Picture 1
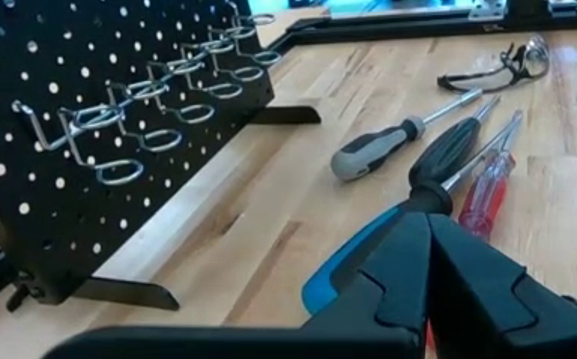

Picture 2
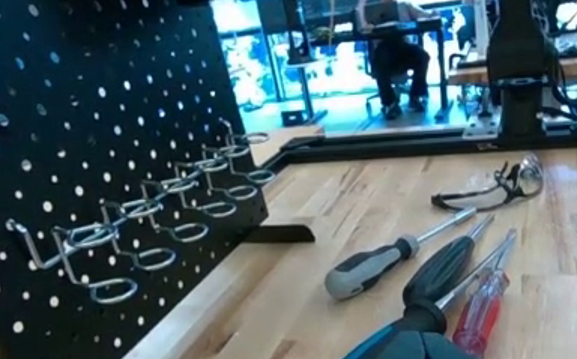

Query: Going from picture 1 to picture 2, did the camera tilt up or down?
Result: up
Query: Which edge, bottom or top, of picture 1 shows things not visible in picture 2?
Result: bottom
